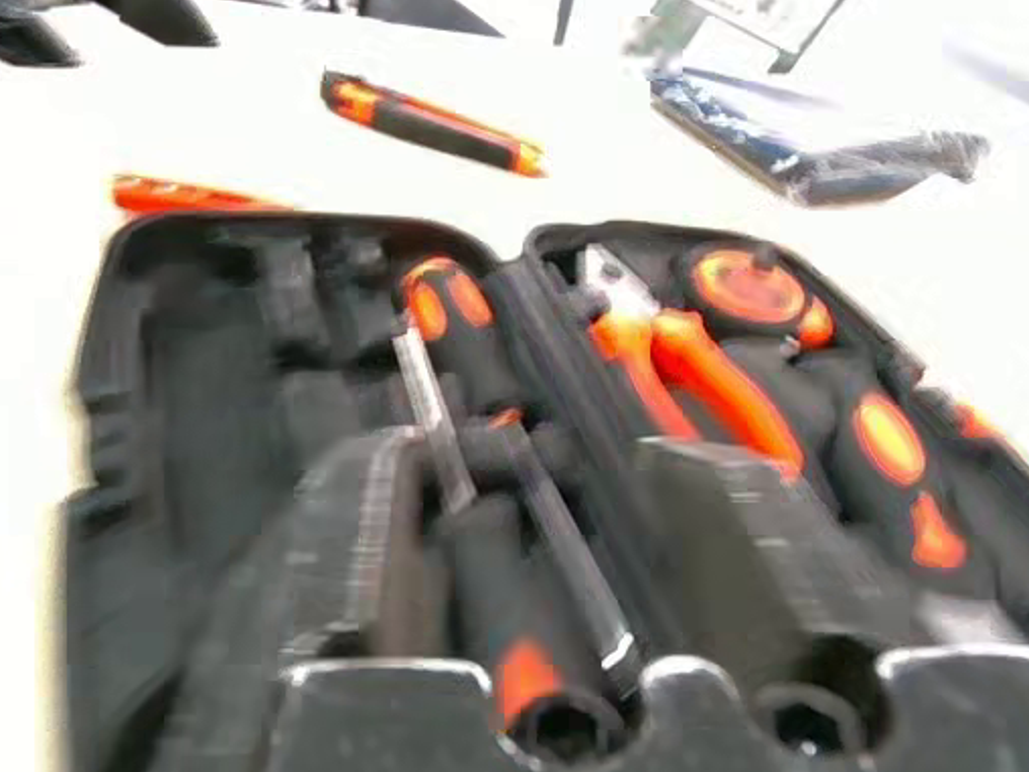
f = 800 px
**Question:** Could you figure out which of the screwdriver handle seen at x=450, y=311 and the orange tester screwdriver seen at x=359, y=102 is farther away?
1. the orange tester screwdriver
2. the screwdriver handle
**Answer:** 1. the orange tester screwdriver

